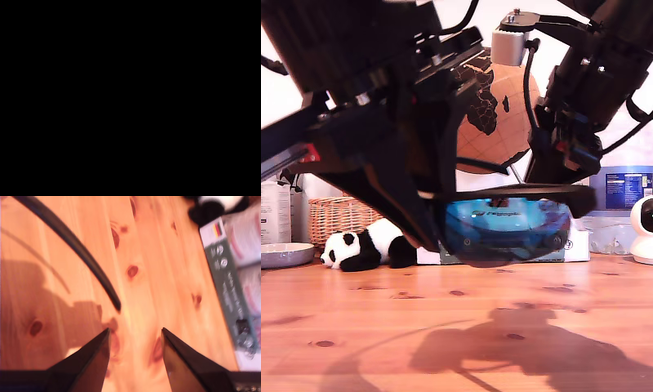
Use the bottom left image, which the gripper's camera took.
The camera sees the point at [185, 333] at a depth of 324 mm.
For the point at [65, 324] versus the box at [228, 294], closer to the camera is the point at [65, 324].
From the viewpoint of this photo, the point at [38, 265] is 220 mm away.
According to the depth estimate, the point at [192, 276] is 358 mm from the camera.
